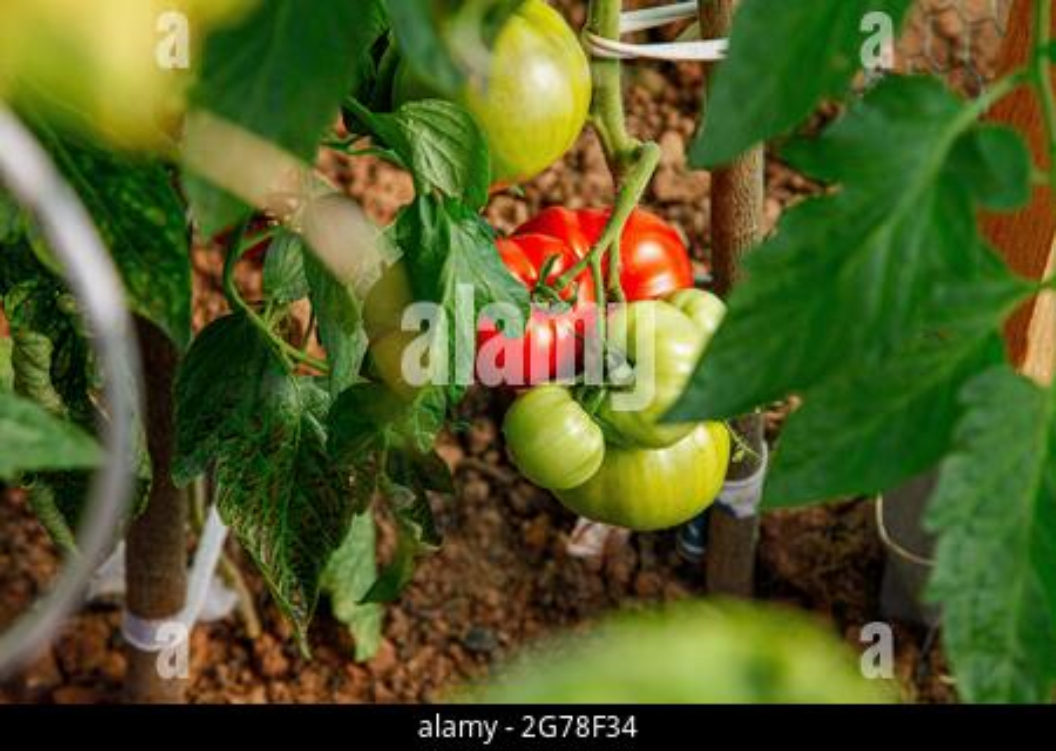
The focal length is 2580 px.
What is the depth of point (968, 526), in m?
0.769
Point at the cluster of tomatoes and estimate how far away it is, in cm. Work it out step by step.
Pixel: (606, 414)
Endpoints: (498, 240), (705, 503)
Size in the image = sqrt((705 - 498)^2 + (503 - 240)^2) = 335 px
Physical size ≈ 14.4 cm
Distance = focal length * physical size / size in the image = 2580 * 14.4 / 335 = 110.9 cm
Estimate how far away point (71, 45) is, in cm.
77.7
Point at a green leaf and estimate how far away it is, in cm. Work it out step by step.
Pixel: (860, 259)
Endpoints: (681, 418), (972, 113)
Size in the image = sqrt((972 - 681)^2 + (418 - 113)^2) = 422 px
Physical size ≈ 12.8 cm
Distance = focal length * physical size / size in the image = 2580 * 12.8 / 422 = 78.3 cm
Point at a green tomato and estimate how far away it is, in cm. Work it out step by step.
Pixel: (655, 482)
Endpoints: (573, 510), (728, 456)
Size in the image = sqrt((728 - 573)^2 + (510 - 456)^2) = 164 px
Physical size ≈ 7.2 cm
Distance = focal length * physical size / size in the image = 2580 * 7.2 / 164 = 113.3 cm
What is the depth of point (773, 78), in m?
0.794
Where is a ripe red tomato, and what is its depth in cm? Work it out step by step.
Pixel: (637, 247)
Endpoints: (538, 214), (691, 273)
Size in the image = sqrt((691 - 538)^2 + (273 - 214)^2) = 164 px
Physical size ≈ 7.6 cm
Distance = focal length * physical size / size in the image = 2580 * 7.6 / 164 = 119.6 cm
